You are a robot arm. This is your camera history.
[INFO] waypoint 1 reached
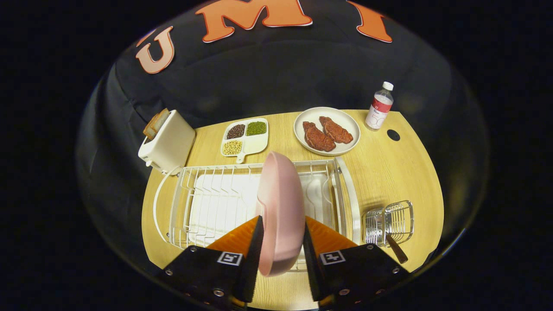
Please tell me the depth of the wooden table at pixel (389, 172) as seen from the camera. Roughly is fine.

The distance from the camera to the wooden table at pixel (389, 172) is 0.29 metres.

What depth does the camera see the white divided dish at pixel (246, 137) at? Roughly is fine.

Looking through the camera, the white divided dish at pixel (246, 137) is about 0.41 metres away.

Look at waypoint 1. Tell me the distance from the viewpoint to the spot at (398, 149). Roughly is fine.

From where the picture was taken, the spot at (398, 149) is about 0.32 metres away.

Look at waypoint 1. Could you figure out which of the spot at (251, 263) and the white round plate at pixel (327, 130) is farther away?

Of the spot at (251, 263) and the white round plate at pixel (327, 130), the more distant from the viewpoint is the white round plate at pixel (327, 130).

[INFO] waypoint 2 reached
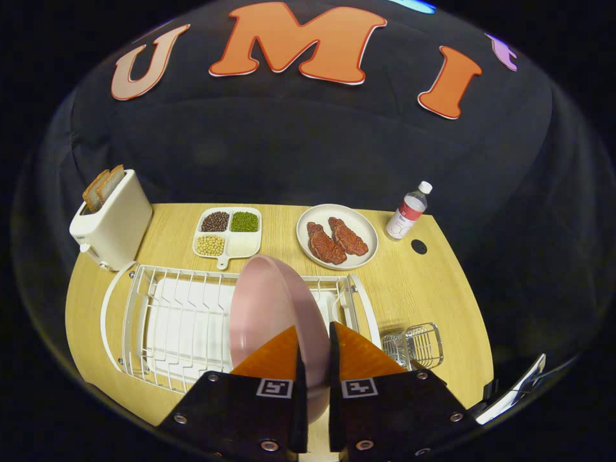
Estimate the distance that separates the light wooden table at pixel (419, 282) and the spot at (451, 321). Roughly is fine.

From the light wooden table at pixel (419, 282) to the spot at (451, 321) it is 0.14 metres.

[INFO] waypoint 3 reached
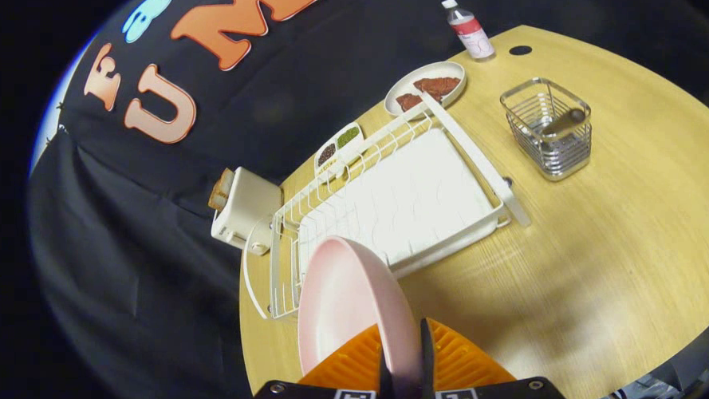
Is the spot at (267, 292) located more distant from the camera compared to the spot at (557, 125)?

yep

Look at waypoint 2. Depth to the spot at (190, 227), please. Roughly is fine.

Measured from the camera, the spot at (190, 227) is 0.45 metres away.

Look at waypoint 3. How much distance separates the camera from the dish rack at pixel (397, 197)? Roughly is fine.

The distance from the camera to the dish rack at pixel (397, 197) comes out to 0.40 metres.

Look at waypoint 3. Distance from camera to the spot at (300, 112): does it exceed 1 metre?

nope

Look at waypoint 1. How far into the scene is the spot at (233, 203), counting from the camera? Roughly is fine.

The range from the camera to the spot at (233, 203) is 0.31 metres.

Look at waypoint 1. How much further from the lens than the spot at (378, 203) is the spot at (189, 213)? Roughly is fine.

The offset in depth of the spot at (189, 213) relative to the spot at (378, 203) is 0.05 metres.

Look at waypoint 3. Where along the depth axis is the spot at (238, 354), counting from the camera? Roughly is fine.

The z-distance from the camera to the spot at (238, 354) is 0.81 metres.

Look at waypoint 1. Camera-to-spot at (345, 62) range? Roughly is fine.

By my estimate, the spot at (345, 62) is 0.32 metres from the camera.

